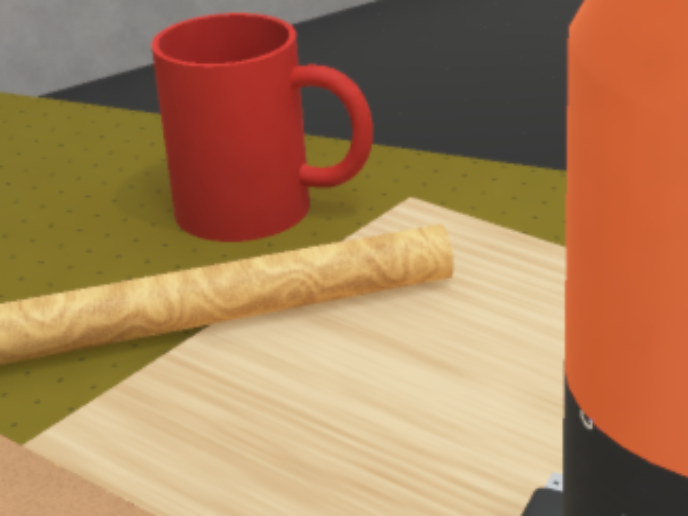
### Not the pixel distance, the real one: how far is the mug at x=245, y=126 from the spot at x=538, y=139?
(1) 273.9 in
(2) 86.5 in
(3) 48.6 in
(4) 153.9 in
2

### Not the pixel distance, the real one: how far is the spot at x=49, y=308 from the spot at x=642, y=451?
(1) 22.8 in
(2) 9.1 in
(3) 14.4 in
3

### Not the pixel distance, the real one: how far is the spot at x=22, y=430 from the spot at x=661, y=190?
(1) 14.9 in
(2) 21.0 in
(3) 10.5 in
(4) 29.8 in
1

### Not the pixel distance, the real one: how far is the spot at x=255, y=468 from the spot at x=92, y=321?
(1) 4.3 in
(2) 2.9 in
1

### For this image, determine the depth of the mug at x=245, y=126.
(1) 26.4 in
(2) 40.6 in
1

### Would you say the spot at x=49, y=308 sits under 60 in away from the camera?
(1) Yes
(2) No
1

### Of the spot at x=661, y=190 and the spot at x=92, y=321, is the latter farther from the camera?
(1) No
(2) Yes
2

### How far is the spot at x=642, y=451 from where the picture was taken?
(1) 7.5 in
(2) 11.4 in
2

